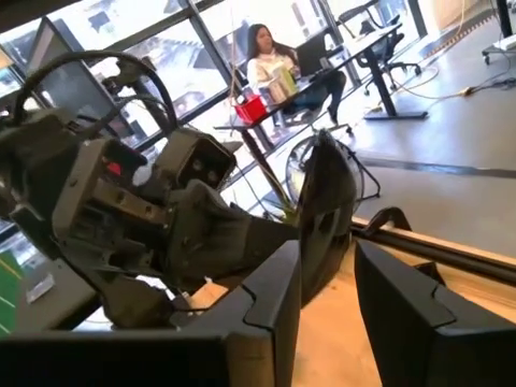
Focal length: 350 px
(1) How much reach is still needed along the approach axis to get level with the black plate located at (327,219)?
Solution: The black plate located at (327,219): 31 millimetres.
